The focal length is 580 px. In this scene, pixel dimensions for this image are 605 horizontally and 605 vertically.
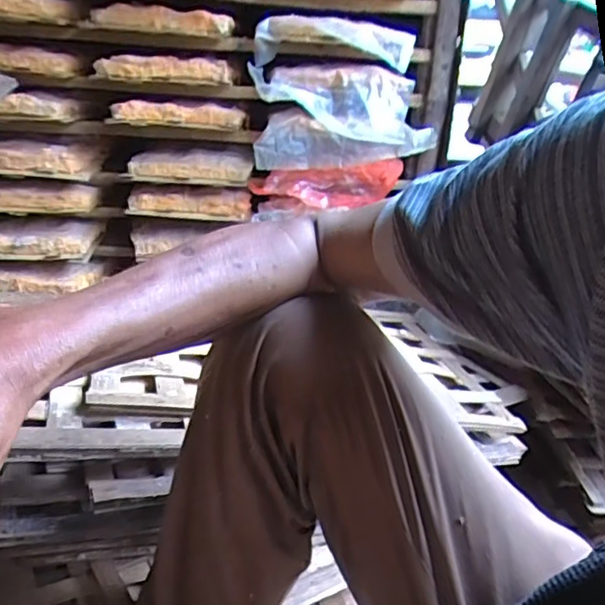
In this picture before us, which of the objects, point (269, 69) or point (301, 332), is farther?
point (269, 69)

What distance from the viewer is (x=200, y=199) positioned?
1075 mm

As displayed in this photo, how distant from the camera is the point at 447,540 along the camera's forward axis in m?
0.388

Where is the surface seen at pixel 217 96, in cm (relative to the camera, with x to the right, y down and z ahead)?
(-15.0, -36.3, 102.6)

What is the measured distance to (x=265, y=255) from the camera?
0.388 meters

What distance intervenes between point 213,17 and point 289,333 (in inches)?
32.95

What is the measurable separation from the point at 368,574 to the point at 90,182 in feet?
2.872

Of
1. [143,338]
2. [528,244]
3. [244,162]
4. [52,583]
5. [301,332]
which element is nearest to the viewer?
[528,244]

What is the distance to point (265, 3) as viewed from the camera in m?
1.043

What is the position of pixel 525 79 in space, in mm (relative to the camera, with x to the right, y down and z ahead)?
(718, -721, 1892)

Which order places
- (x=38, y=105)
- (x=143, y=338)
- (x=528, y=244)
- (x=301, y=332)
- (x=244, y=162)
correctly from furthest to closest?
(x=244, y=162) → (x=38, y=105) → (x=301, y=332) → (x=143, y=338) → (x=528, y=244)

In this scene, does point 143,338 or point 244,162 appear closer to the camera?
point 143,338

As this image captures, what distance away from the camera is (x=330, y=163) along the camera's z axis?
3.473 feet

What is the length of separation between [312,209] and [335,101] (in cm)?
19.3

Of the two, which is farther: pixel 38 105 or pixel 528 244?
pixel 38 105

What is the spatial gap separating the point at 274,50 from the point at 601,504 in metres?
0.860

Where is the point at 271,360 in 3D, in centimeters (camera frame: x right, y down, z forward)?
(-2.0, 3.8, 37.6)

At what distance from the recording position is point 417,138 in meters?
1.035

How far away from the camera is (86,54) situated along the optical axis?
996 millimetres

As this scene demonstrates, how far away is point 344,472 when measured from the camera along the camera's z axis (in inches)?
15.68

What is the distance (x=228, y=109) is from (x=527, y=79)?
1.230m

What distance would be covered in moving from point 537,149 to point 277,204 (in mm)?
806

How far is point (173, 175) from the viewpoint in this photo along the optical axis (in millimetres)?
1061
